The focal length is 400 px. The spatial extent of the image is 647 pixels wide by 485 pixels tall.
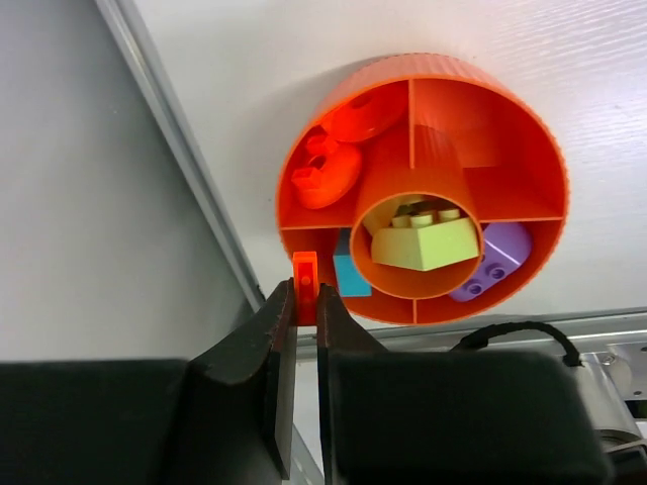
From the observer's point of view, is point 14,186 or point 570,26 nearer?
point 570,26

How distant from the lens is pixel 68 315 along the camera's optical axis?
0.287m

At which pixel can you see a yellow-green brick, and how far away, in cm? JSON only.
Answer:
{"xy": [425, 244], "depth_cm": 17.4}

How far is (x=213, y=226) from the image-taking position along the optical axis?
402mm

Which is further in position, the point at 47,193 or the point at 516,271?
the point at 47,193

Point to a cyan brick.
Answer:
(351,276)

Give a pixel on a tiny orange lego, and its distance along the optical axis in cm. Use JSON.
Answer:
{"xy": [304, 276], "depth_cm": 13.7}

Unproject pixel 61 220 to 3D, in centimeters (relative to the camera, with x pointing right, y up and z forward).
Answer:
(-19.9, 1.7, 29.3)

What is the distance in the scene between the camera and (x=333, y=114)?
0.222 m

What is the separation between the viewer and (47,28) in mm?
295

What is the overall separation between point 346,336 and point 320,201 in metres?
0.142

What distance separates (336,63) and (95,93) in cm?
21.8

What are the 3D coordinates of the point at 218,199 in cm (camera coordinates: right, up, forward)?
(-9.1, 3.7, 33.2)

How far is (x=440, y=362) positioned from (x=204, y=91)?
0.950 feet

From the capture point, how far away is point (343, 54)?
25.3 cm

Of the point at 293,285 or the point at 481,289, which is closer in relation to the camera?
the point at 293,285

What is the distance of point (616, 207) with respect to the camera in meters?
0.282

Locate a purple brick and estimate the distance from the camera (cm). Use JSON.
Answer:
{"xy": [492, 265], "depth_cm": 22.0}

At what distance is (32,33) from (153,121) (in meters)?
0.120

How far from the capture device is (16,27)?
0.277 m

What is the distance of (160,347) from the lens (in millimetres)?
371
